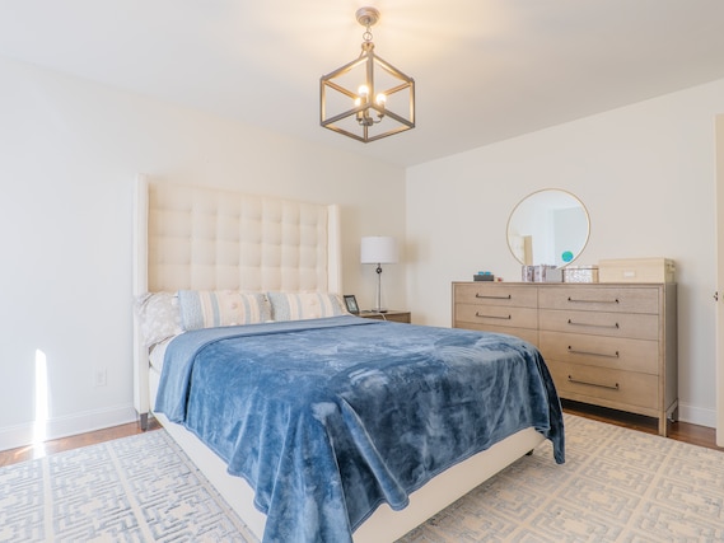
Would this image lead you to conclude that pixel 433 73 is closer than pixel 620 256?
Yes

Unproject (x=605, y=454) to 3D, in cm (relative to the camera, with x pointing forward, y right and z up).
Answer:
(223, 142, -107)

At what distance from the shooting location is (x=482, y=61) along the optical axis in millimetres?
2437

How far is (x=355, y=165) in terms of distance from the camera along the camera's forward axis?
4.28 meters

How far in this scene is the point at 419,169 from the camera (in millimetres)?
4677

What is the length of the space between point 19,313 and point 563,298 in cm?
376

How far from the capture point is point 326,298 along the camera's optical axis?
3314 millimetres

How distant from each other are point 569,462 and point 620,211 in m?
2.06

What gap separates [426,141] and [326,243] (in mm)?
1455

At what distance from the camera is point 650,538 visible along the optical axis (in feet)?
4.95

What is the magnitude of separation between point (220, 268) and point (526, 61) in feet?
8.73

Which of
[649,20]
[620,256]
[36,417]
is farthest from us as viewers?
[620,256]

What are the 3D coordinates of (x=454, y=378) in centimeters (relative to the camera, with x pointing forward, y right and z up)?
(162, 39, -45)

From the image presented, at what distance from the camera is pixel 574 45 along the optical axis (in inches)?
89.3

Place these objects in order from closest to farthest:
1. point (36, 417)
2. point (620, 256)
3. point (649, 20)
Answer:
point (649, 20) → point (36, 417) → point (620, 256)

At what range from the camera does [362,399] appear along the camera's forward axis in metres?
1.31

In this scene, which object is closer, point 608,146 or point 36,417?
point 36,417

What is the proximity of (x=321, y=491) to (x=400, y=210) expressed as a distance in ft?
12.9

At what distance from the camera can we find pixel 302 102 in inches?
118

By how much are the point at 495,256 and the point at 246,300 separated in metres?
2.48

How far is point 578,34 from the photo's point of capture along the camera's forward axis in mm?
2178

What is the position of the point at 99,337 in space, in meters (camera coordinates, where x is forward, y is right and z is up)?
(2.68, -1.84, -0.47)
